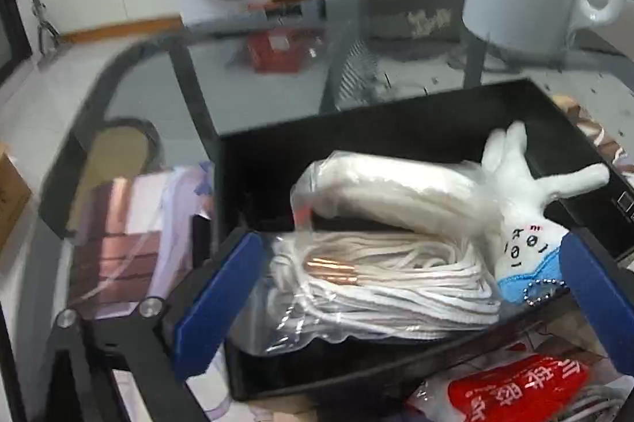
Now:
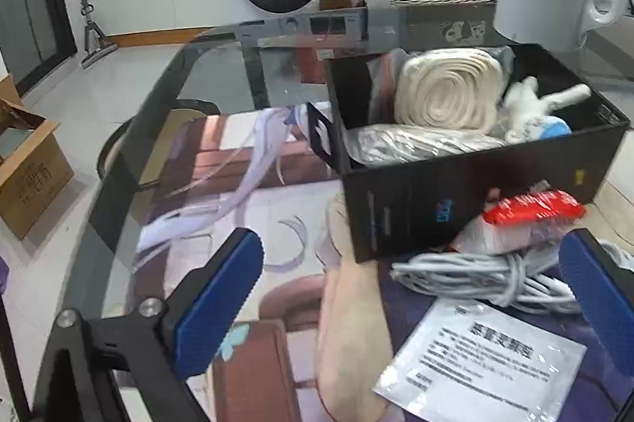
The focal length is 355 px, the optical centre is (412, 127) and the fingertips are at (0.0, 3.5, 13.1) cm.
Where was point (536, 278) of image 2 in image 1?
out of view
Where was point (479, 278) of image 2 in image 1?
out of view
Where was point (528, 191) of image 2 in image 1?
[513, 349]
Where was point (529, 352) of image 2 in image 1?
out of view
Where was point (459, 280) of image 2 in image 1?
out of view
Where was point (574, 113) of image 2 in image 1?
[582, 199]
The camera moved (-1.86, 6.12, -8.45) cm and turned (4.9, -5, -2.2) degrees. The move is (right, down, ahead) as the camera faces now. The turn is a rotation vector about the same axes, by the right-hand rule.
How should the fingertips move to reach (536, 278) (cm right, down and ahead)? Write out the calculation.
Match in image 1: out of view, so can't triangulate
Depth by eye: about 16.6 cm
Right of the camera: about 6.5 cm
Down from the camera: about 7.9 cm
Offset = (right, down, depth) - fingertips = (6.5, 7.9, 16.6) - (0.0, 3.5, 13.1) = (6.5, 4.4, 3.5) cm
Is that point where the fingertips would close? no
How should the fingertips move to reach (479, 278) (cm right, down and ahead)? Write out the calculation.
Match in image 1: out of view, so can't triangulate
Depth by eye: about 16.7 cm
Right of the camera: about 3.4 cm
Down from the camera: about 7.7 cm
Offset = (right, down, depth) - fingertips = (3.4, 7.7, 16.7) - (0.0, 3.5, 13.1) = (3.4, 4.2, 3.6) cm
Is that point where the fingertips would close? no
